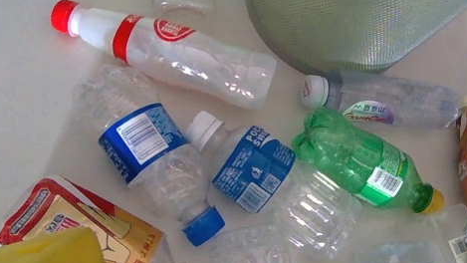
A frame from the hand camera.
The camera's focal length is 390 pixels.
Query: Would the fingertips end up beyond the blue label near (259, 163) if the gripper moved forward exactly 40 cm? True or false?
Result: True.
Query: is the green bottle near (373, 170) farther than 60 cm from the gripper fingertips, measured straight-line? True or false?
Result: False.
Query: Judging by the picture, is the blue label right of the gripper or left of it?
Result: left
